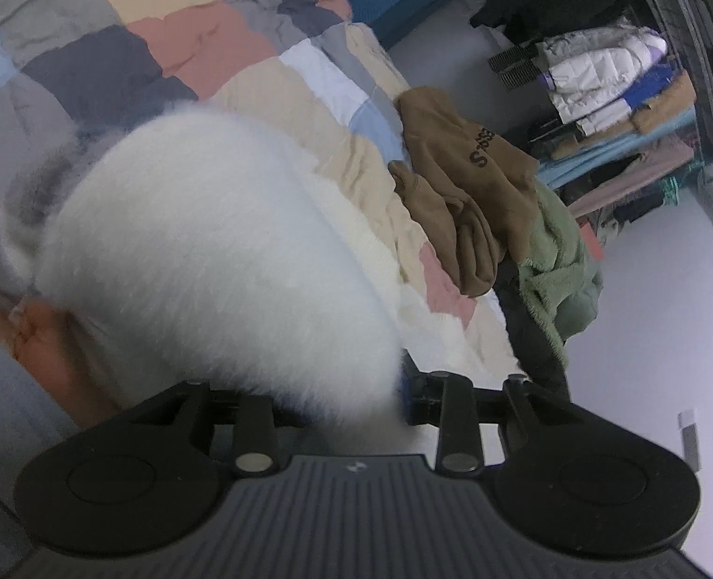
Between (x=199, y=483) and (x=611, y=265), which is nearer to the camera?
(x=199, y=483)

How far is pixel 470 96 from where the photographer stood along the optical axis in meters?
2.306

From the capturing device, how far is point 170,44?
13.56 inches

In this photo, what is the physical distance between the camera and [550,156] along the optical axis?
1664mm

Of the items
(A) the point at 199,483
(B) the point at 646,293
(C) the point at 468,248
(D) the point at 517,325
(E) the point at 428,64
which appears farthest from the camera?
(E) the point at 428,64

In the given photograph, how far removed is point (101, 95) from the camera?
25.4 cm

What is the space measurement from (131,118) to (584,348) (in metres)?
2.404

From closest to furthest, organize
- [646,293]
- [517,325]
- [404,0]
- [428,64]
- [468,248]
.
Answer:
1. [468,248]
2. [517,325]
3. [404,0]
4. [646,293]
5. [428,64]

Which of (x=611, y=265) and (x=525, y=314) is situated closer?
(x=525, y=314)

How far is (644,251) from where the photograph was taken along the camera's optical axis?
188.3 centimetres

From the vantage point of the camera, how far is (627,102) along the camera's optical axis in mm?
1124

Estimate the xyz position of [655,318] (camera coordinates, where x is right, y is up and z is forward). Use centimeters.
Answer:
(185.3, -19.4, 159.7)

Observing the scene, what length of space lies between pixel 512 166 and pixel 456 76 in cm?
199.7

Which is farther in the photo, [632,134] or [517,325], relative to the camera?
[632,134]

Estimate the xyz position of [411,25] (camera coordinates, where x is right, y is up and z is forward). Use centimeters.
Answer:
(40.2, 193.5, 203.2)

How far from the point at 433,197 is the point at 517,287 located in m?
0.387

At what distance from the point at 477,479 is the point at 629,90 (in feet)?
6.269

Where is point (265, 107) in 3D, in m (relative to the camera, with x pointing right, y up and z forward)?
(-0.132, 0.259, 0.444)

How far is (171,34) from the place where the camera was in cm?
34.8

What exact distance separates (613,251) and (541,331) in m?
1.940

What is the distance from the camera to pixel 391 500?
2.08 inches

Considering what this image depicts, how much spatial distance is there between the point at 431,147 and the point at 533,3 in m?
1.202

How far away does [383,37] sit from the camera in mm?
2102
